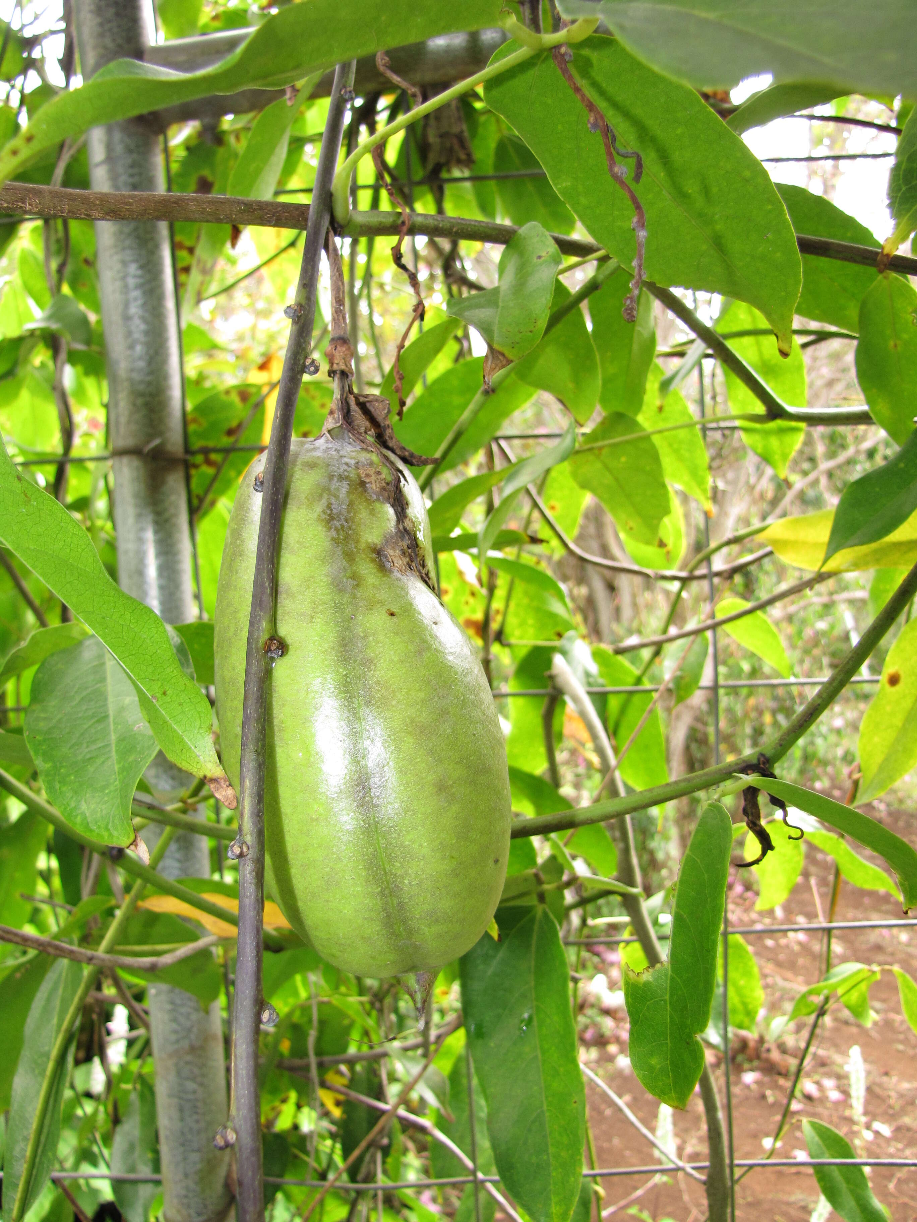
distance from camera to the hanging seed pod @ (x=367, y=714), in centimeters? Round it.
About 29 cm
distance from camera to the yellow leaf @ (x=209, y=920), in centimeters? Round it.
About 42 cm
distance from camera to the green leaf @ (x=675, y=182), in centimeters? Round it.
About 31 cm
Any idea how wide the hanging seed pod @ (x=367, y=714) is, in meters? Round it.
About 0.06 m
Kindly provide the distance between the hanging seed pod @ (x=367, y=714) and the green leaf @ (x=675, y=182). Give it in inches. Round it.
About 6 in
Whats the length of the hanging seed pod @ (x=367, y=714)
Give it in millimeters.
About 130 mm
